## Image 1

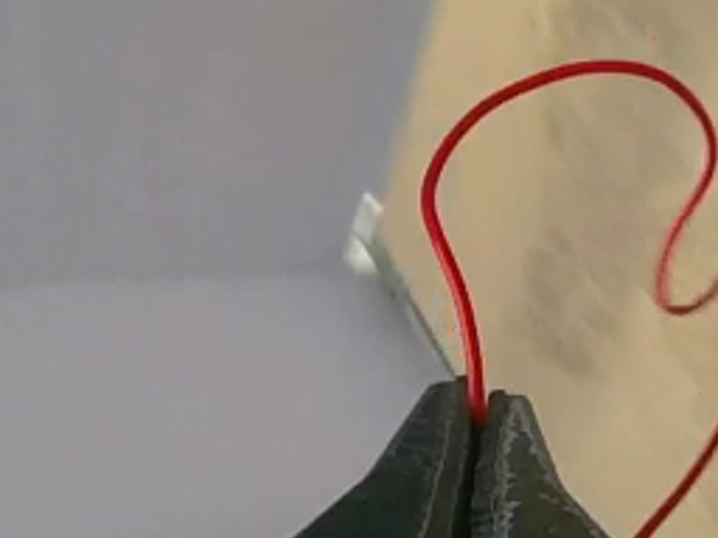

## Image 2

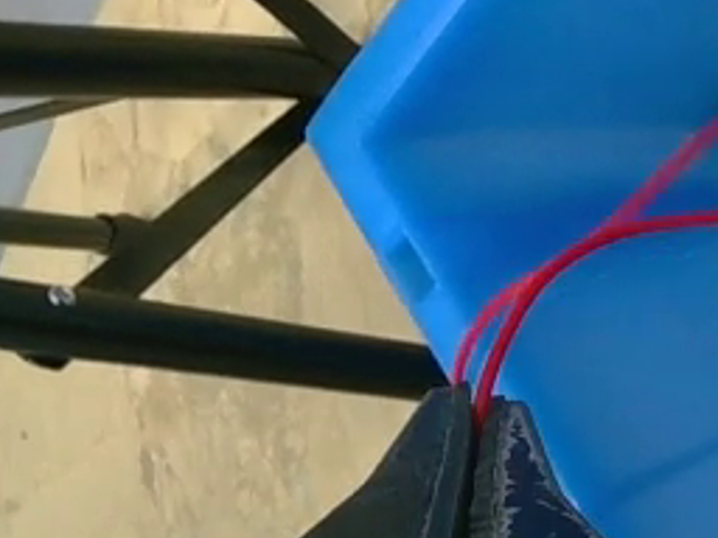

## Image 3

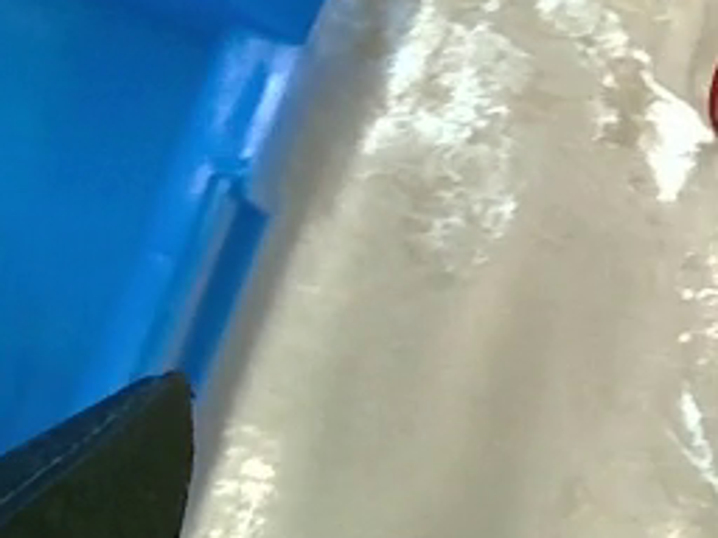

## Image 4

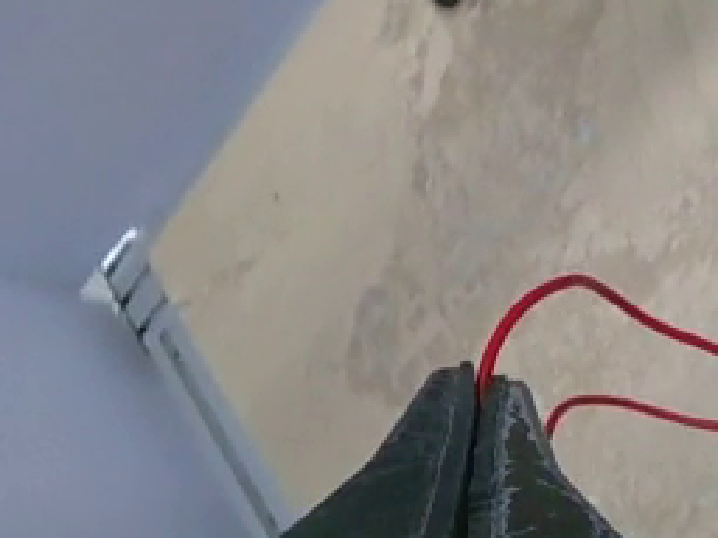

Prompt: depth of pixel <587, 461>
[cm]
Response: 46.4

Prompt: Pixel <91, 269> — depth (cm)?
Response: 75.6

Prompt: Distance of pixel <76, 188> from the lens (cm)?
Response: 71.1

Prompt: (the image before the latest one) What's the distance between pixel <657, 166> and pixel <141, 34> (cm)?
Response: 12.1

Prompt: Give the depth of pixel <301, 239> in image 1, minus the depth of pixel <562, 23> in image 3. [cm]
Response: 50.9

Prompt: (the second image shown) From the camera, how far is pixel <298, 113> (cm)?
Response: 32.9

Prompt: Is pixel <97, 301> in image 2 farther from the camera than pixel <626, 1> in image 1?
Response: No.

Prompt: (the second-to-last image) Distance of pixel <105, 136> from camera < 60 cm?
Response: Yes.

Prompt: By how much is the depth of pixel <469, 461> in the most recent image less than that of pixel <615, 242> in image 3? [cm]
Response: 13.5

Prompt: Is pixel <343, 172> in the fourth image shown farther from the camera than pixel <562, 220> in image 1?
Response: Yes.

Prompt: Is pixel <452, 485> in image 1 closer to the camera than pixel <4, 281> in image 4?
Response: Yes.

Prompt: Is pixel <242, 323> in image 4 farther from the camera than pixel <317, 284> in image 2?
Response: Yes.

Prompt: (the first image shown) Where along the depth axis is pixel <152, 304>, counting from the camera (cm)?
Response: 72.0

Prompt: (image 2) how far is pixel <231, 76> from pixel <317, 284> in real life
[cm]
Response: 9.6

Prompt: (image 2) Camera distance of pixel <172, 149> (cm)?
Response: 44.4

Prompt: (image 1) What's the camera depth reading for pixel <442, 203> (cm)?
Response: 62.7

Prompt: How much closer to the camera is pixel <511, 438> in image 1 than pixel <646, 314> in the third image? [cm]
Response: 13.0

